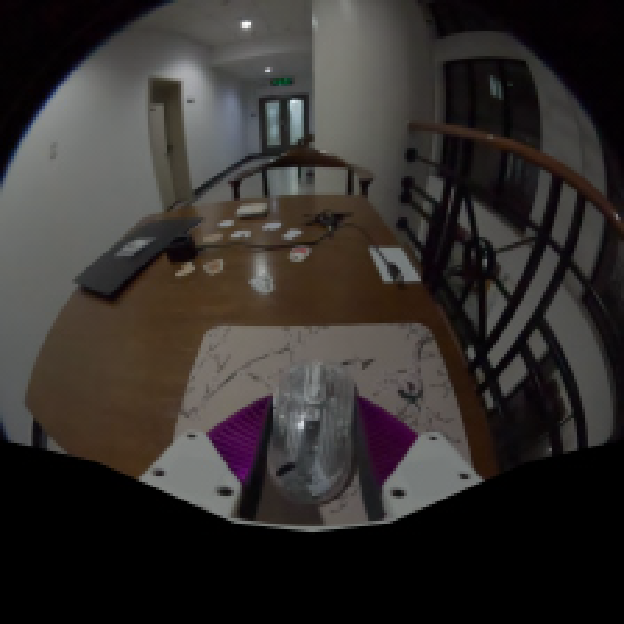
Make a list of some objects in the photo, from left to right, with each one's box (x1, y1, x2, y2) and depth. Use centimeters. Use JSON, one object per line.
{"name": "black laptop", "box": [75, 217, 201, 298], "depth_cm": 35.9}
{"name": "black round object", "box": [167, 234, 198, 262], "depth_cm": 38.3}
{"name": "marble-patterned mouse pad", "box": [176, 323, 471, 524], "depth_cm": 22.9}
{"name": "small paper sticker", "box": [176, 262, 195, 279], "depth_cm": 37.3}
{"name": "small paper sticker", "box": [203, 259, 223, 276], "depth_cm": 37.4}
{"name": "wooden chair", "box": [228, 145, 373, 201], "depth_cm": 114.6}
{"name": "small paper sticker", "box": [248, 273, 273, 295], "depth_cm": 33.3}
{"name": "small paper sticker", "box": [290, 245, 312, 262], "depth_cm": 39.1}
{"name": "black cable", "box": [337, 223, 404, 284], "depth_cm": 34.0}
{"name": "white rectangular card", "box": [370, 248, 421, 284], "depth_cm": 38.7}

